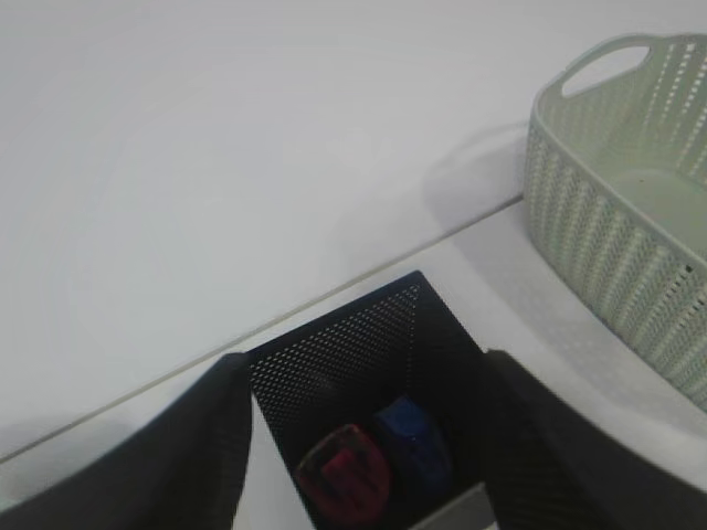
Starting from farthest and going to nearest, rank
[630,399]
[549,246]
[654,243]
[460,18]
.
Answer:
[460,18], [549,246], [630,399], [654,243]

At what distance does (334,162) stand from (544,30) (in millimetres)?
243

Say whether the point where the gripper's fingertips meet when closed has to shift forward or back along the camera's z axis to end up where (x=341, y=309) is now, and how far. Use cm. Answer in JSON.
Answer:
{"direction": "forward", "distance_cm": 6.4}

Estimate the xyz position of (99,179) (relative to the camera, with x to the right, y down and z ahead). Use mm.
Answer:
(-181, -49, 388)

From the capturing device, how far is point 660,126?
13.61 inches

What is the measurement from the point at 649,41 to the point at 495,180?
0.117 metres

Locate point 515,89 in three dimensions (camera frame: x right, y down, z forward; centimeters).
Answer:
(12.7, -12.5, 43.2)

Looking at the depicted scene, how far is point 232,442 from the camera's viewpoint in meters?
0.101

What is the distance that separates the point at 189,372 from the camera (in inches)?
11.46

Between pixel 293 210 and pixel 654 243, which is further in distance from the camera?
pixel 293 210

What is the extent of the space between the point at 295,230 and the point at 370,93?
6.00 inches

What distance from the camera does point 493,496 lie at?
0.357 ft

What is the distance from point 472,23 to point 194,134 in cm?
27.0

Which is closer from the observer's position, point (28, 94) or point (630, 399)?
point (630, 399)

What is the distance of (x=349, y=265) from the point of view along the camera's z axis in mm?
330

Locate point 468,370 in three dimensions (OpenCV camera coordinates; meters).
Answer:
(0.039, 0.042, 0.188)

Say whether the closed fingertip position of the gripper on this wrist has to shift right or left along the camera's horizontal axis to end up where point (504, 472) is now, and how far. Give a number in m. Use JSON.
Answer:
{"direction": "right", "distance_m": 0.025}

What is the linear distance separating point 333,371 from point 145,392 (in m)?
0.130

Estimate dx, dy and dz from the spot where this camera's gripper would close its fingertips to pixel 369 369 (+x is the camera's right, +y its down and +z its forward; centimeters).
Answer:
(0.4, 1.8, 10.0)

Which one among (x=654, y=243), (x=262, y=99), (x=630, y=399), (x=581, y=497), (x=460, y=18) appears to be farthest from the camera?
(x=460, y=18)

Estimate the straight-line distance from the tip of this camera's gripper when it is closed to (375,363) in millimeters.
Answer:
100

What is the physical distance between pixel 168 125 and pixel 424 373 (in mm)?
302

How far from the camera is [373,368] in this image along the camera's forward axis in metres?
0.221

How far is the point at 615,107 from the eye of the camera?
329 mm

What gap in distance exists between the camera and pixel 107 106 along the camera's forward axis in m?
0.443

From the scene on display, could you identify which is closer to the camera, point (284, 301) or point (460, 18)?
point (284, 301)

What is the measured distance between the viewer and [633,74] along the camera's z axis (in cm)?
32.0
